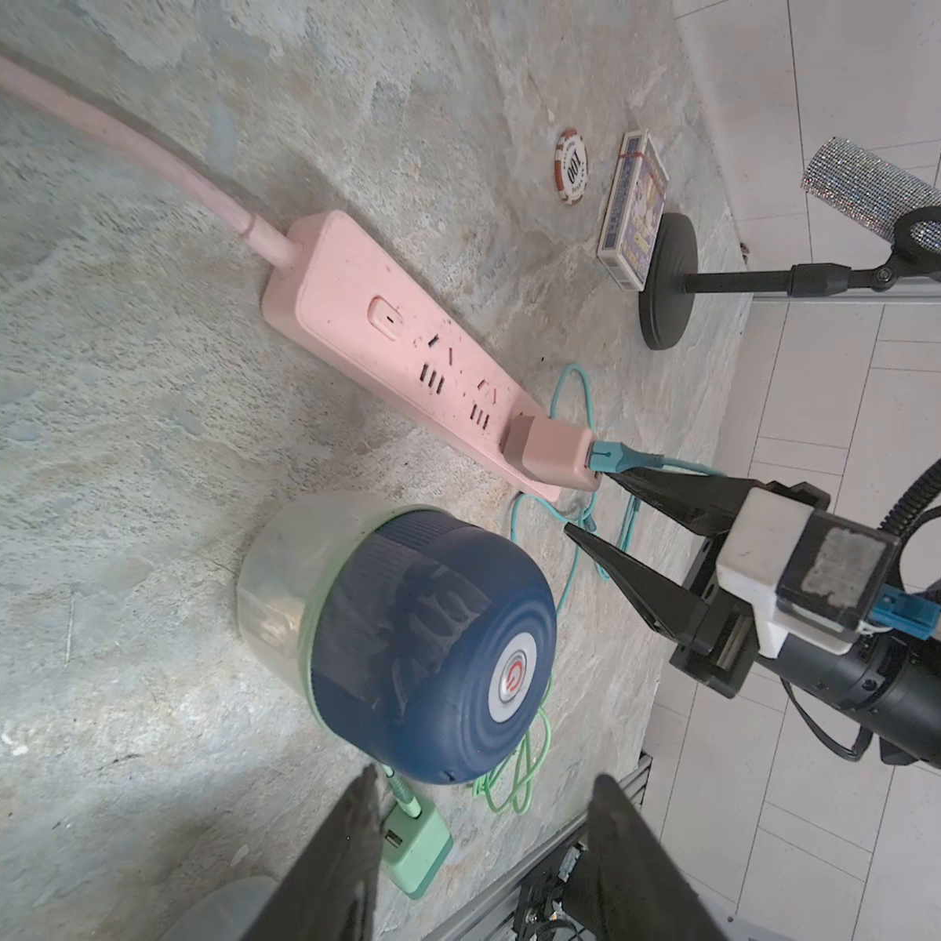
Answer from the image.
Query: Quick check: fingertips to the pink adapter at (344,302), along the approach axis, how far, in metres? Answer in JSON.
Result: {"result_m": 0.142}
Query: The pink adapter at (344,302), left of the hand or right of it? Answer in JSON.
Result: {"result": "left"}
